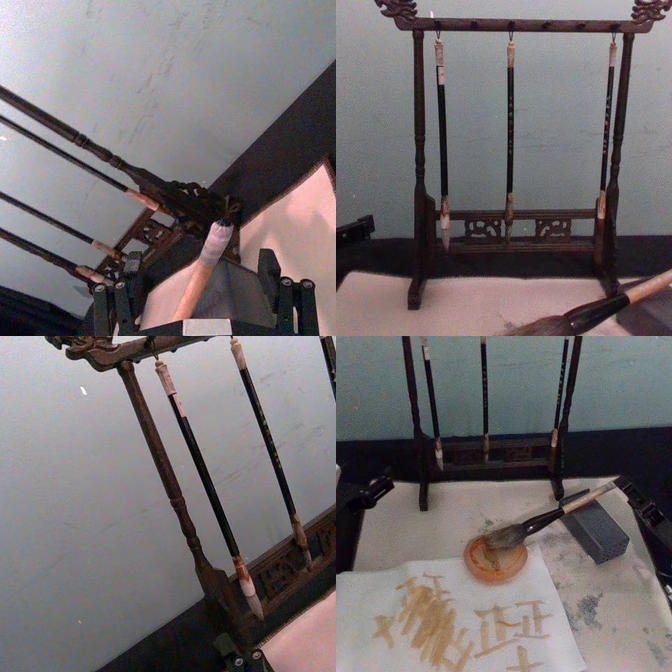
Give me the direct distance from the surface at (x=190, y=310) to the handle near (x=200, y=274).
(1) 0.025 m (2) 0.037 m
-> (2)
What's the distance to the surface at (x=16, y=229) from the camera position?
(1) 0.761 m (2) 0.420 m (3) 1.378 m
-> (1)
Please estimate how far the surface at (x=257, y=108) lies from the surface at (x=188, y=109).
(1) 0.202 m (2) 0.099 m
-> (2)
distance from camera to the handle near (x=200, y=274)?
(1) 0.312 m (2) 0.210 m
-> (2)
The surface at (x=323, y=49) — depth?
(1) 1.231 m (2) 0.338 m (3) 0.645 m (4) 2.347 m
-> (2)
